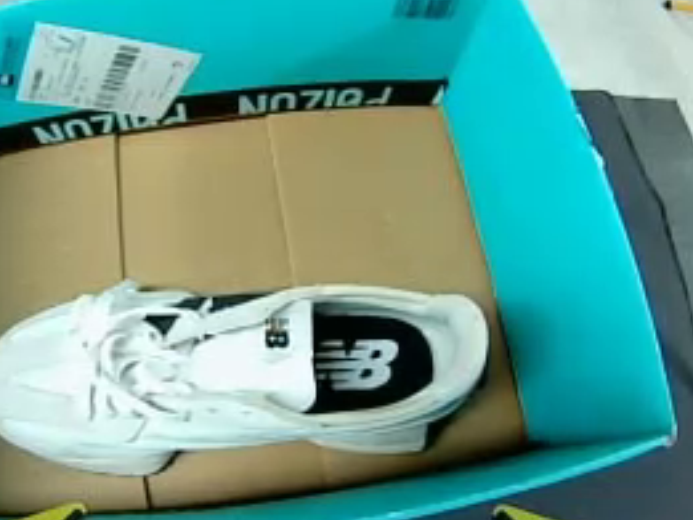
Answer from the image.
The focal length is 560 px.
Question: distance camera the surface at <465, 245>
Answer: I'd estimate 0.399 meters.

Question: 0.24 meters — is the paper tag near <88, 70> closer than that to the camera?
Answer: no

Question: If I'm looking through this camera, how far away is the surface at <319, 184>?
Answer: 0.400 meters from the camera.

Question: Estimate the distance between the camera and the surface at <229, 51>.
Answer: It's 0.336 meters away.

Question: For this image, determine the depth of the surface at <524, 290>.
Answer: 0.348 meters, roughly.

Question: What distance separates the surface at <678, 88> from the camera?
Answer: About 1.650 meters from the camera.

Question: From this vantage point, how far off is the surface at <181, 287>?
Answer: 0.358 meters from the camera.

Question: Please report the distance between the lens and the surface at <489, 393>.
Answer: Close to 0.357 meters.

